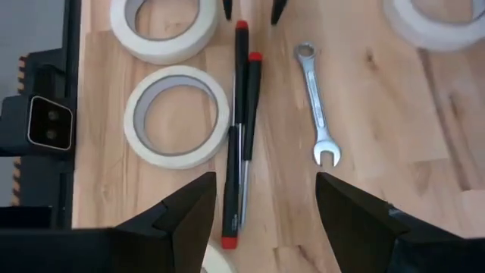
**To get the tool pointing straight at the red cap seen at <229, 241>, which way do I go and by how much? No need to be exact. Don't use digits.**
Two centimetres left, ten centimetres down

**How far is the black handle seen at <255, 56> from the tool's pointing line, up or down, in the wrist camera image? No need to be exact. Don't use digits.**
Five centimetres up

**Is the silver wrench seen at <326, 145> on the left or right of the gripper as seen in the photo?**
Right

